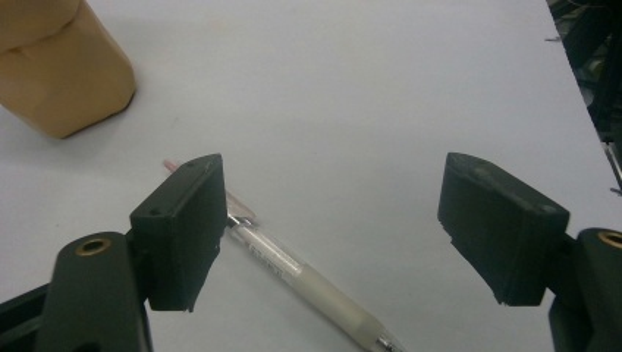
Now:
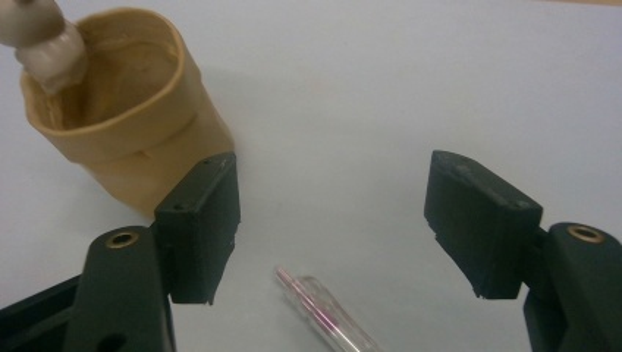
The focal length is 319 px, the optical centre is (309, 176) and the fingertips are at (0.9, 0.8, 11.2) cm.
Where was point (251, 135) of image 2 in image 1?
[153, 67]
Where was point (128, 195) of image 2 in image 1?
[21, 103]
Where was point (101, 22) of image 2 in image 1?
out of view
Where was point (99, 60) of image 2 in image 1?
out of view
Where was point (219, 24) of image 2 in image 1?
out of view
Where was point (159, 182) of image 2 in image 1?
[48, 89]
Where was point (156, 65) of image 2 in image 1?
out of view
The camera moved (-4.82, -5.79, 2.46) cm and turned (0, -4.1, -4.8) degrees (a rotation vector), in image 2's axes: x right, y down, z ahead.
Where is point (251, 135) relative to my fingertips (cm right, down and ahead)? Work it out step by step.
Same point in image 1: (153, 67)
Lens distortion: small
With the camera's turn undone = (153, 67) rotated by (0, 4.1, 4.8) degrees = (190, 59)
Parallax in y = 59 − 135 = -76 px
Pixels from centre = 59 − 176 = -117 px
Depth = (focal length × move down − pixels from centre × move ahead) ÷ parallax = (319 × (-5.79) − (-117) × 2.46) ÷ (-76) = (-1847.01 − (-287.82)) ÷ (-76) = -1559.19 ÷ (-76) = 20.5 cm
Right of the camera = (x − centre x) × depth ÷ focal length = (251 − 309) × 20.5 ÷ 319 = -3.7 cm
Down from the camera = (y − centre y) × depth ÷ focal length = (135 − 176) × 20.5 ÷ 319 = -2.6 cm
Offset = (right, down, depth) − fingertips = (-3.7, -2.6, 20.5) − (0.9, 0.8, 11.2) = (-4.6, -3.4, 9.3) cm
Between the fingers? no
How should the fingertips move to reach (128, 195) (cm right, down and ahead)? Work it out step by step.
Same point in image 1: (21, 103)
Lens distortion: small
With the camera's turn undone = (21, 103) rotated by (0, 4.1, 4.8) degrees = (66, 86)
Parallax in y = 86 − 195 = -109 px
Pixels from centre = 86 − 176 = -90 px
Depth = (focal length × move down − pixels from centre × move ahead) ÷ parallax = (319 × (-5.79) − (-90) × 2.46) ÷ (-109) = (-1847.01 − (-221.4)) ÷ (-109) = -1625.61 ÷ (-109) = 14.9 cm
Right of the camera = (x − centre x) × depth ÷ focal length = (128 − 309) × 14.9 ÷ 319 = -8.5 cm
Down from the camera = (y − centre y) × depth ÷ focal length = (195 − 176) × 14.9 ÷ 319 = 0.9 cm
Offset = (right, down, depth) − fingertips = (-8.5, 0.9, 14.9) − (0.9, 0.8, 11.2) = (-9.4, 0.1, 3.7) cm
Between the fingers? no
